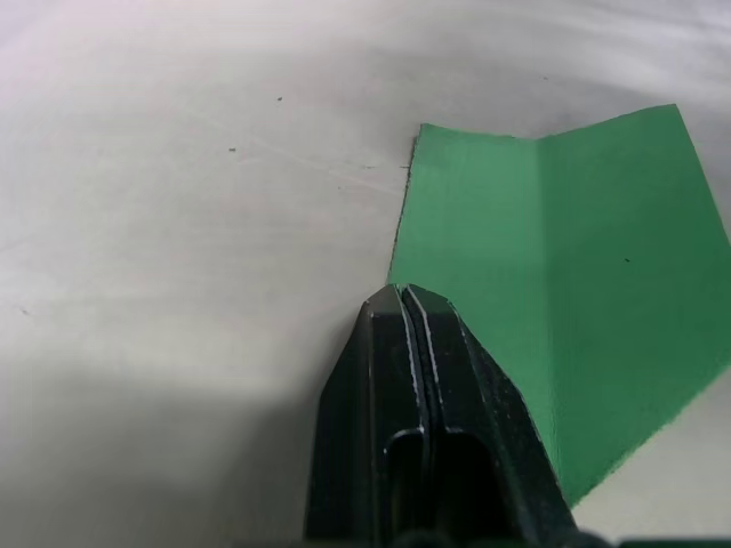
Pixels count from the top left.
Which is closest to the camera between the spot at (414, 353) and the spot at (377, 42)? spot at (414, 353)
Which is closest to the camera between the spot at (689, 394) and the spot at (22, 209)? spot at (689, 394)
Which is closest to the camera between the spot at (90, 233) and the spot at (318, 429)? spot at (318, 429)
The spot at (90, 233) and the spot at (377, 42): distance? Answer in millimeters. 123
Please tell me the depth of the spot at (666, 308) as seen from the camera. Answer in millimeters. 93
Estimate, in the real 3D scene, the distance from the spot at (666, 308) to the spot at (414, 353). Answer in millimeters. 60
